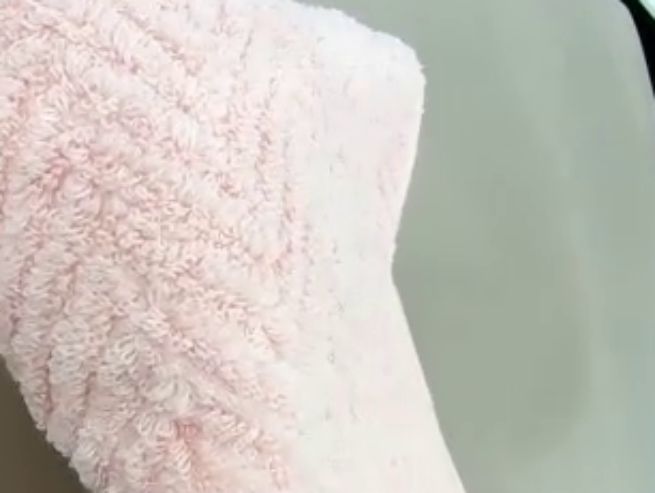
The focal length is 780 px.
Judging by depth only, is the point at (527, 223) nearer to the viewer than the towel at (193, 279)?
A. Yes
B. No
B
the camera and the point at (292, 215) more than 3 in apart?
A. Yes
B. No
A
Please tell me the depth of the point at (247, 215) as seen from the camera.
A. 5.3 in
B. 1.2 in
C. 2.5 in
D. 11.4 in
A
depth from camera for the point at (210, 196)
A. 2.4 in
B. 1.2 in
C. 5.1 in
C
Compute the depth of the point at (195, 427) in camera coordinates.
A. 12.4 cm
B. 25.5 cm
A
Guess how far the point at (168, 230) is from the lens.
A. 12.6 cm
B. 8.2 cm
A
